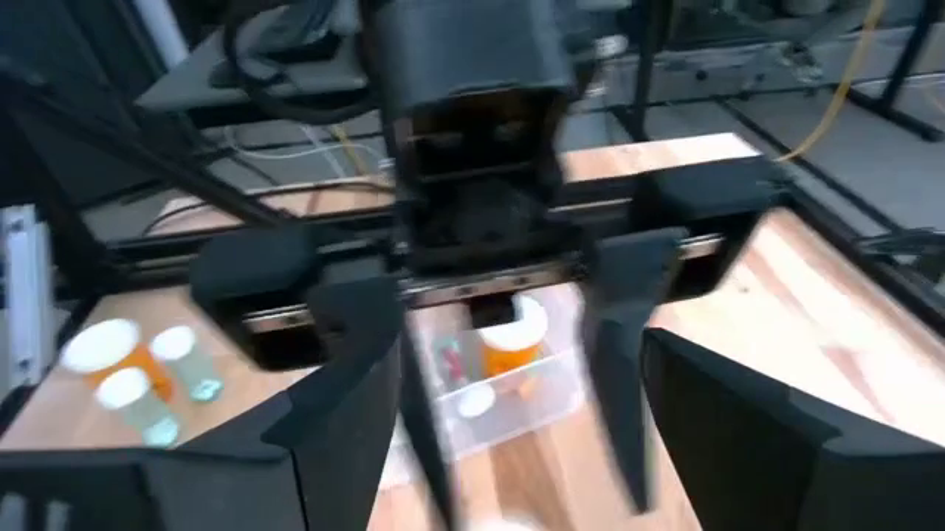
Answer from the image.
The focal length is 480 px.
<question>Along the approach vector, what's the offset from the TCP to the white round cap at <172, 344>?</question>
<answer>Around 19.9 centimetres to go.</answer>
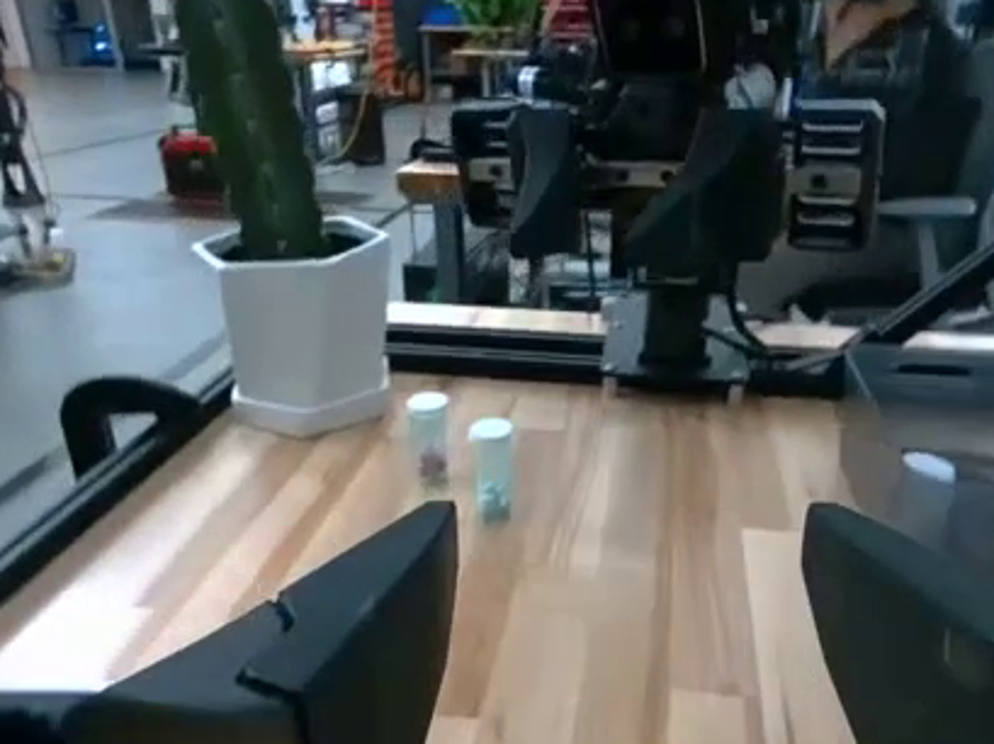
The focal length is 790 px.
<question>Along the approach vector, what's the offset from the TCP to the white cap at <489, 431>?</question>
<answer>Around 36.8 centimetres to go.</answer>
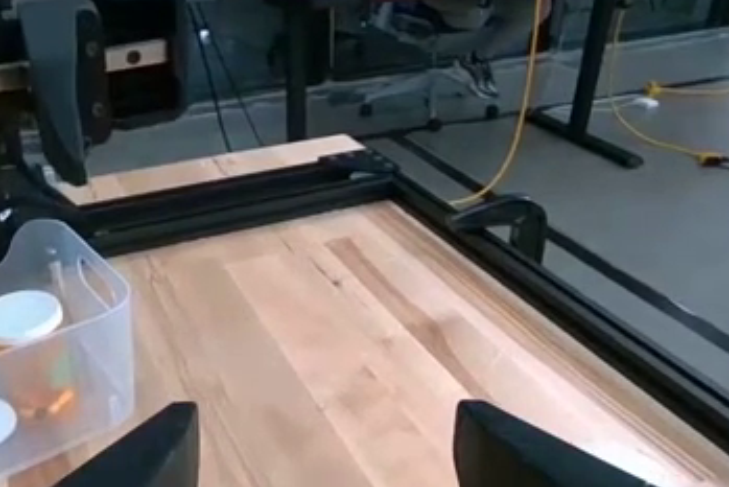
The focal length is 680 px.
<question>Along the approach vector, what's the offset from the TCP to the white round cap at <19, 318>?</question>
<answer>Around 24.3 centimetres to go.</answer>
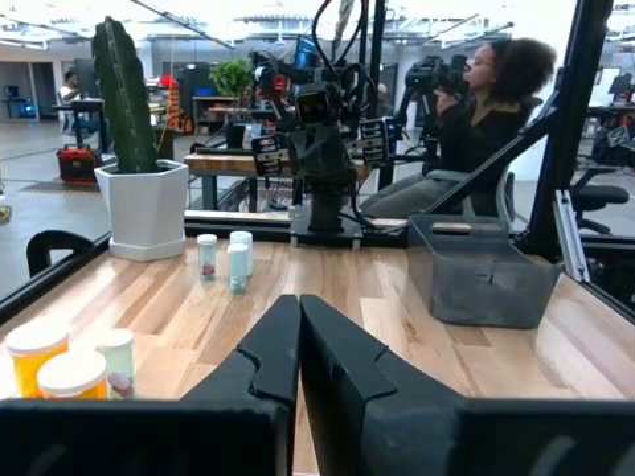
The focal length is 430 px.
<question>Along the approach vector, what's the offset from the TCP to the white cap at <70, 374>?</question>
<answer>Around 15.0 centimetres to go.</answer>
